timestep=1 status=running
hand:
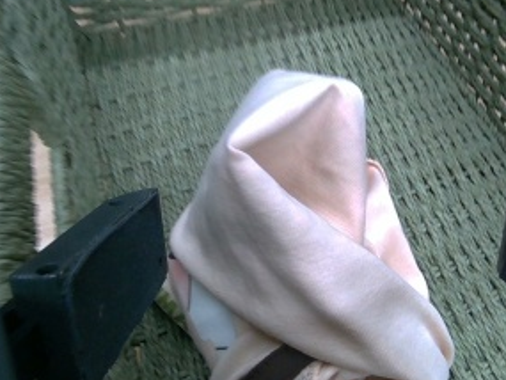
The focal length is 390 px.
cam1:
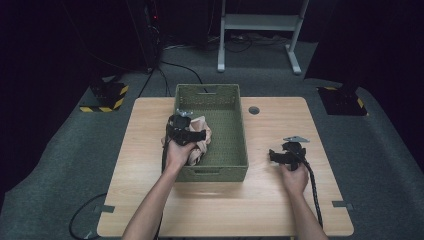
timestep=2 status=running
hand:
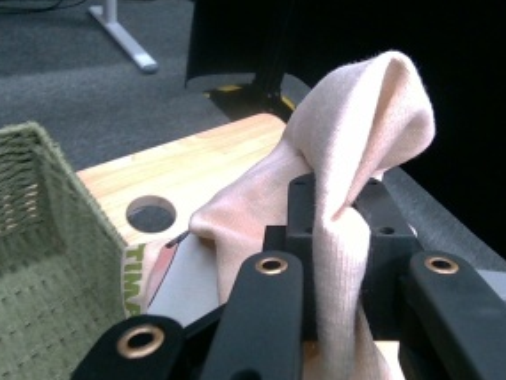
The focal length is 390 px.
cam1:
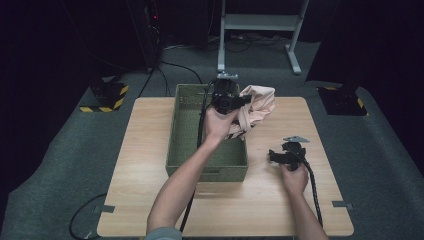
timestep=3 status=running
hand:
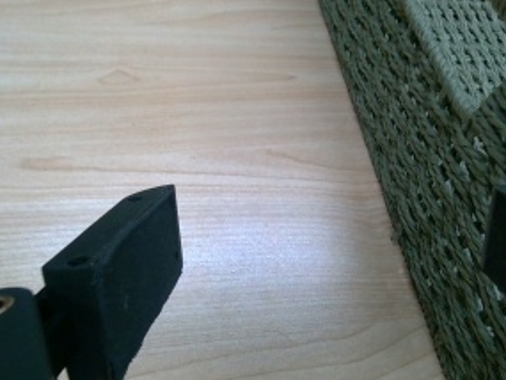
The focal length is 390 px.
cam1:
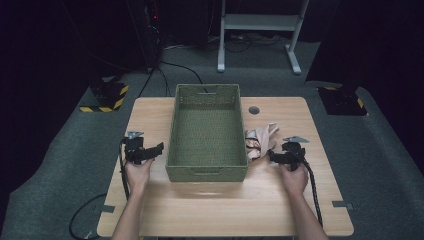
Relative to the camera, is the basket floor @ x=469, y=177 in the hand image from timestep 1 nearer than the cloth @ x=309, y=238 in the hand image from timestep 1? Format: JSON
{"value": false}
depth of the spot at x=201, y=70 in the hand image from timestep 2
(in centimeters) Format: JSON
{"value_cm": 131.7}
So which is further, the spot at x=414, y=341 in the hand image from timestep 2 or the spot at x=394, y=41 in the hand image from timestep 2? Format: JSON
{"value": "spot at x=394, y=41 in the hand image from timestep 2"}
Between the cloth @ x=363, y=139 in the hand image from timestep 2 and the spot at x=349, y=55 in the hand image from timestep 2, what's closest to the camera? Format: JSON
{"value": "cloth @ x=363, y=139 in the hand image from timestep 2"}
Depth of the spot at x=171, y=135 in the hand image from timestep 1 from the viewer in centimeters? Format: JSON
{"value_cm": 24.7}
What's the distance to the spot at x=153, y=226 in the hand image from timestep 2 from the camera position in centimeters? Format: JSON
{"value_cm": 42.0}
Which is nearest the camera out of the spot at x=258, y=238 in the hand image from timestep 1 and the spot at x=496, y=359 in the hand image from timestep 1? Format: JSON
{"value": "spot at x=258, y=238 in the hand image from timestep 1"}
